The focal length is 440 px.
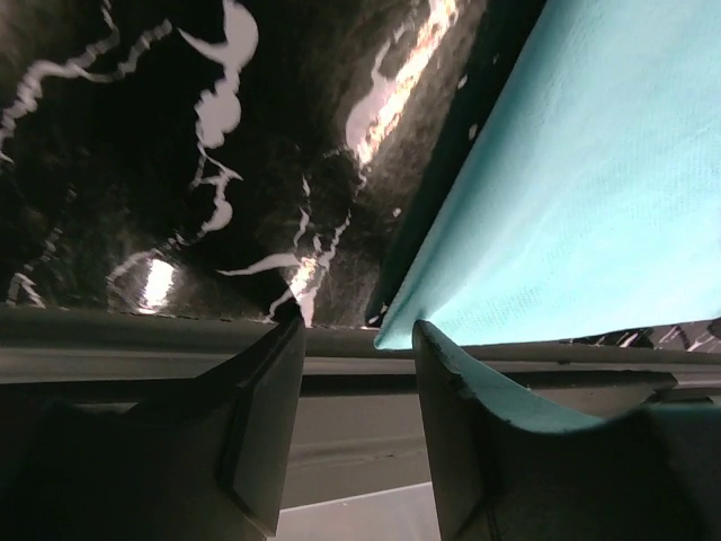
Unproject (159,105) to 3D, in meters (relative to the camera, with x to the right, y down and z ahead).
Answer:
(-0.040, -0.034, 0.086)

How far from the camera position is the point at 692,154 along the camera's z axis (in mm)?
141

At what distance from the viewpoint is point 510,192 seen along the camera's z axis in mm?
127

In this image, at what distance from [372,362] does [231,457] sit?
0.12 m

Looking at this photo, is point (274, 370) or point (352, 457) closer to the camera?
point (274, 370)

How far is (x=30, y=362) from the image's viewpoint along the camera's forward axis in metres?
0.12

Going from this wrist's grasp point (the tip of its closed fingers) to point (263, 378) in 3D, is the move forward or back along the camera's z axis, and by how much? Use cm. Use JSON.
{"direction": "back", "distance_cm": 5.1}

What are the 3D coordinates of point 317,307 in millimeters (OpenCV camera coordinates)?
(-15, 11, 147)

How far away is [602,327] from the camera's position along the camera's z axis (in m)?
0.21

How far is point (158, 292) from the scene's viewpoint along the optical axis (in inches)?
4.71

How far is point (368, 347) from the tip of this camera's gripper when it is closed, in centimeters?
3.5

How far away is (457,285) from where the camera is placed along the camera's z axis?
0.497 feet

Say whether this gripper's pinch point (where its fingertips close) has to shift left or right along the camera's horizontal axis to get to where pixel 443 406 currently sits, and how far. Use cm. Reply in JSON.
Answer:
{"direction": "right", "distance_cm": 2.1}

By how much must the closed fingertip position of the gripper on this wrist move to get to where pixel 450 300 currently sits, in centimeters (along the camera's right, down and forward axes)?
(3.3, -1.0, 0.7)

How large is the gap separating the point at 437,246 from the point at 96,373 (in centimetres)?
11.6

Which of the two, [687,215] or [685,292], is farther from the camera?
[685,292]

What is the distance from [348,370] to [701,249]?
0.532ft

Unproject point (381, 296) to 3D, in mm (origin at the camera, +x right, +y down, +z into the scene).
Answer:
(7, 8, 155)

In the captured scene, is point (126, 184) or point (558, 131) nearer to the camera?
point (126, 184)

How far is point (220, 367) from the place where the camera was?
98 mm

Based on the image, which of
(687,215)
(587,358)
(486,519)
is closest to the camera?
(486,519)

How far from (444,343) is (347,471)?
172mm

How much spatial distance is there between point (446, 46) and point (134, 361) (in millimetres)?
127

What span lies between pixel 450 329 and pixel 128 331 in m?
0.11

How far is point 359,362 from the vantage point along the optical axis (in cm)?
18.8

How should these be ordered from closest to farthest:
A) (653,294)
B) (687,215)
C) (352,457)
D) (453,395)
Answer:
(453,395) → (687,215) → (653,294) → (352,457)

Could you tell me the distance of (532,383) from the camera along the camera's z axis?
0.891 ft
